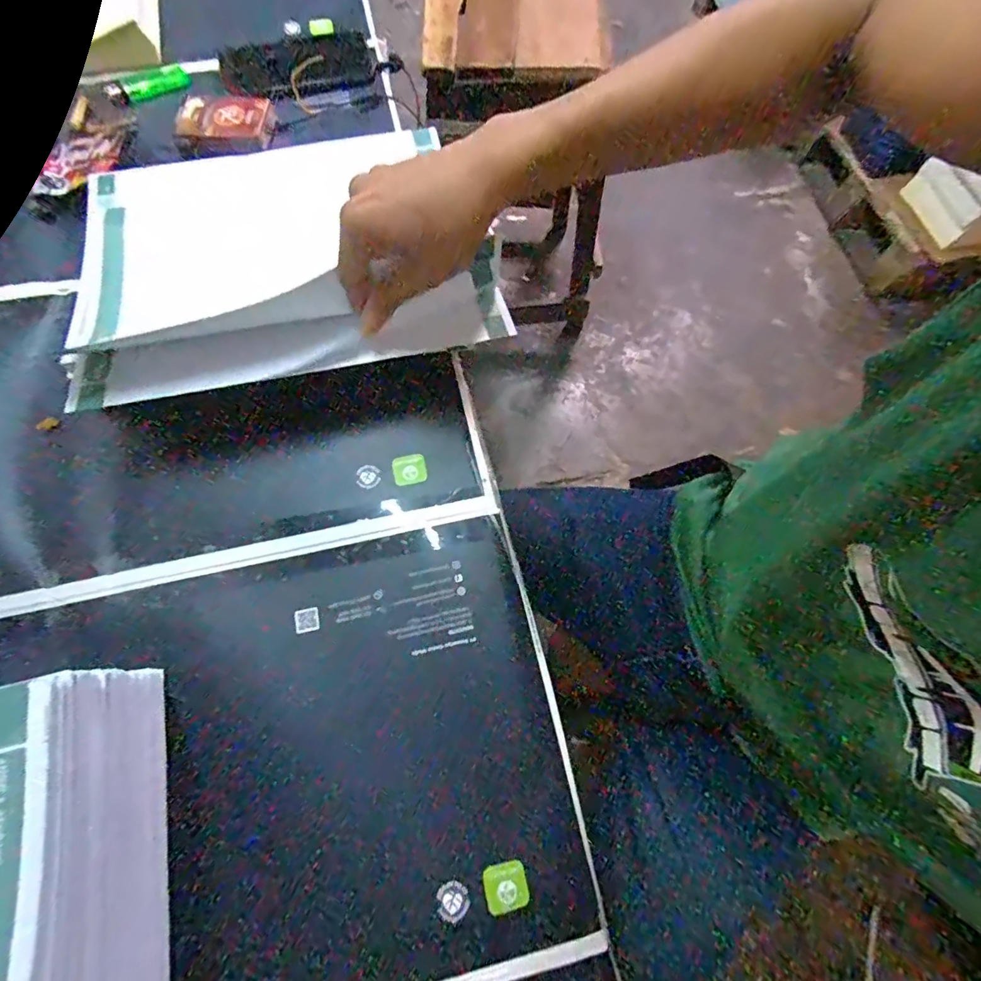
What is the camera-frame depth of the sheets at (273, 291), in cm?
42.1
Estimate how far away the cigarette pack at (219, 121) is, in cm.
50.2
